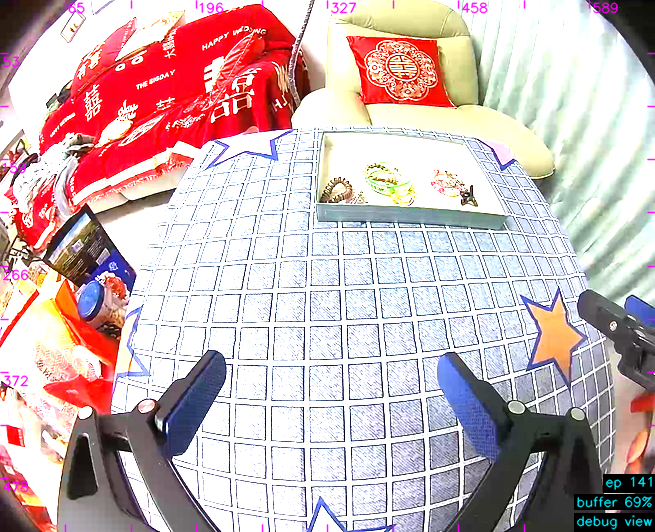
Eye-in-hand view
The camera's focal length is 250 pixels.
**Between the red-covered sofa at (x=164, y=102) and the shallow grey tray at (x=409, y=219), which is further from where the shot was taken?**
The red-covered sofa, by depth.

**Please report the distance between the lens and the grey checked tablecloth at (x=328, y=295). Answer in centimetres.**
Depth: 28 centimetres.

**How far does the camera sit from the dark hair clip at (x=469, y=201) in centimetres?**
34 centimetres, roughly.

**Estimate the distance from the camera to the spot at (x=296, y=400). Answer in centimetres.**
The spot at (x=296, y=400) sits about 23 centimetres away.

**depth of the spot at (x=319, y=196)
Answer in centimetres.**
It's about 34 centimetres away.

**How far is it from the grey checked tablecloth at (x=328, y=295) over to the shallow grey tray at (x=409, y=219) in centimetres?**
Approximately 15 centimetres.

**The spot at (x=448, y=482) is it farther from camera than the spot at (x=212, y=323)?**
No

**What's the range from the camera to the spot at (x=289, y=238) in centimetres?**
Close to 32 centimetres.

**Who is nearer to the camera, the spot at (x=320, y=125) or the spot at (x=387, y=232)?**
The spot at (x=387, y=232), I think.

